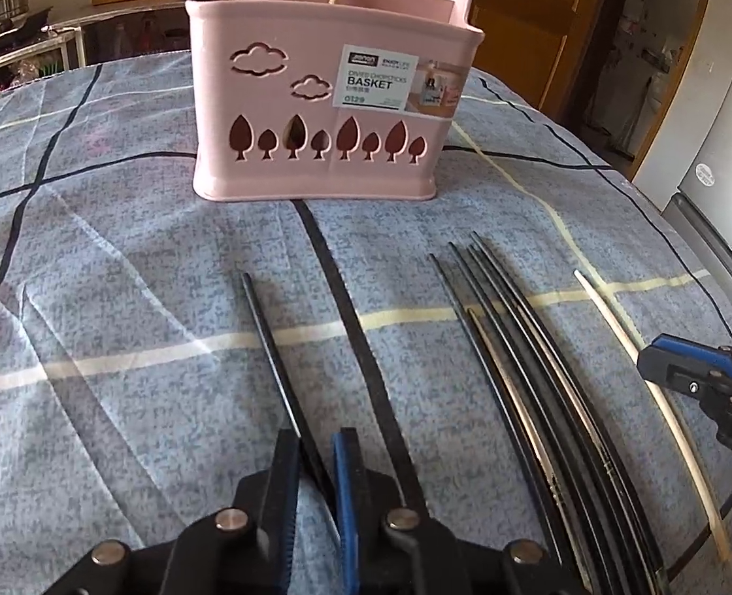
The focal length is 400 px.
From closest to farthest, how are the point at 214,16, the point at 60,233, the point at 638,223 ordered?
the point at 214,16 → the point at 60,233 → the point at 638,223

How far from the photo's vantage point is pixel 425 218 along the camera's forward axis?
0.738 ft

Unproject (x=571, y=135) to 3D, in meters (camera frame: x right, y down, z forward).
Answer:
(0.263, -0.207, 0.431)

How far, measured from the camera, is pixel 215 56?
150 millimetres

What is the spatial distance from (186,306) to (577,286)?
21.0 centimetres

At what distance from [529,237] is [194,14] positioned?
0.220 meters

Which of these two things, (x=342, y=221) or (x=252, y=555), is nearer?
(x=252, y=555)

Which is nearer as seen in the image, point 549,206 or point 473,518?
point 473,518

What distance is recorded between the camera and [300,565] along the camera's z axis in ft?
0.321

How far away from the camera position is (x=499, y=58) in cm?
135.1

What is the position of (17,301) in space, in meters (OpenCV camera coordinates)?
(-0.155, -0.003, 0.131)

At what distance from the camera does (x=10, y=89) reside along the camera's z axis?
12.44 inches

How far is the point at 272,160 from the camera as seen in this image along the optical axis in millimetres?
203

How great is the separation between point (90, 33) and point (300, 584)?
1.347 m

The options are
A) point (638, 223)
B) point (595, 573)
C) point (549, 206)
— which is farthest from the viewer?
point (638, 223)

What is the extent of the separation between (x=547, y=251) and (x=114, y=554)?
0.252m

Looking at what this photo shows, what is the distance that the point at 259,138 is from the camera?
0.192 m

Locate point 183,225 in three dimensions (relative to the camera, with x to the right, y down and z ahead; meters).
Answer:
(-0.088, -0.037, 0.180)

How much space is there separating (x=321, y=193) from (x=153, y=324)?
122 millimetres

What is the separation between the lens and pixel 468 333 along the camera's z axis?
0.172 meters

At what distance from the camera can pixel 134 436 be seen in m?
0.111
